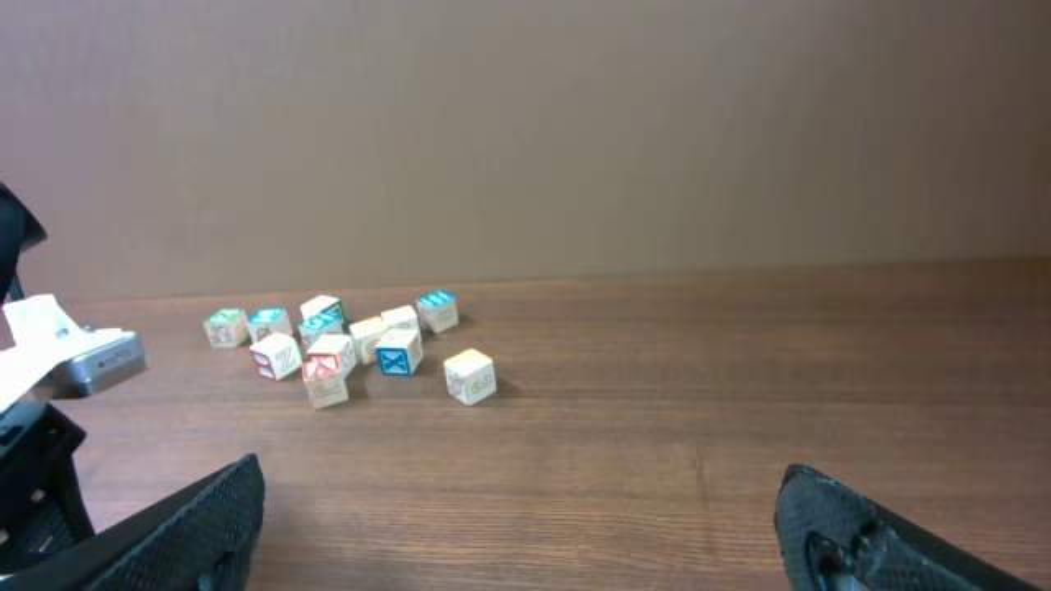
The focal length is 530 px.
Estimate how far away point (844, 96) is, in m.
0.52
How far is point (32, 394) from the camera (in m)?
0.26
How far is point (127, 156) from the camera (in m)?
0.62
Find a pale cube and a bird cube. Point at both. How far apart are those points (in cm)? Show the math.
Pale cube: pixel (367, 330), depth ≈ 48.6 cm
Bird cube: pixel (399, 350), depth ≈ 45.8 cm
Difference in the image plane ≈ 3.9 cm
Depth difference = 48.6 − 45.8 = 2.8 cm
Distance = √(difference in the image plane² + depth difference²) = √(3.9² + 2.8²) = 4.8 cm
